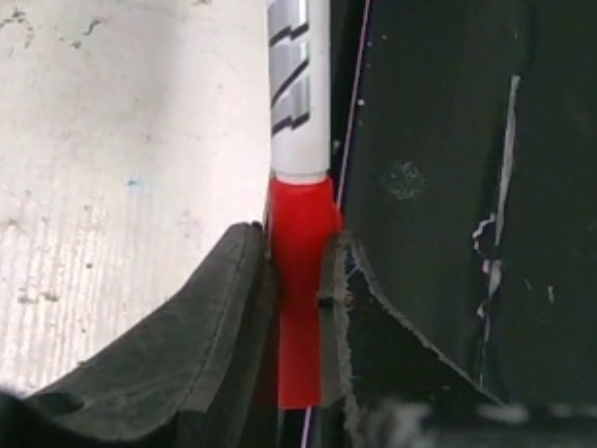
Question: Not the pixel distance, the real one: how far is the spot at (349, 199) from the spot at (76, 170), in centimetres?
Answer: 10.4cm

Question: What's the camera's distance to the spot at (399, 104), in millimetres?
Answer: 333mm

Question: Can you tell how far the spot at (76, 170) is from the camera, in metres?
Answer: 0.318m

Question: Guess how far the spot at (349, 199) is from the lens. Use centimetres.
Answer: 32.8cm

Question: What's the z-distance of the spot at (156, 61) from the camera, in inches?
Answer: 12.8in

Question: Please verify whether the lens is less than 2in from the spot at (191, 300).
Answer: No

